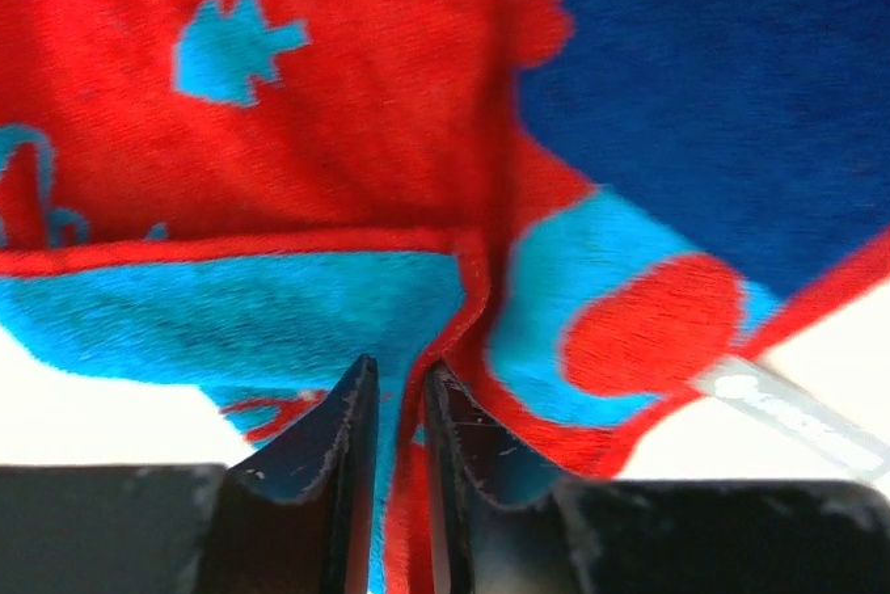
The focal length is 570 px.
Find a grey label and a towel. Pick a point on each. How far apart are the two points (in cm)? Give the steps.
Grey label: at (735, 382), depth ≈ 13.7 cm
Towel: at (559, 185), depth ≈ 12.6 cm
Difference across the image ≈ 6.5 cm
Depth difference = 13.7 - 12.6 = 1.1 cm
Total distance = √(difference across the image² + depth difference²) = √(6.5² + 1.1²) = 6.6 cm
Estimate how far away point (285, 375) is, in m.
0.155
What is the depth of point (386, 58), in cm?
13.0
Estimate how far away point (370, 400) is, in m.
0.133
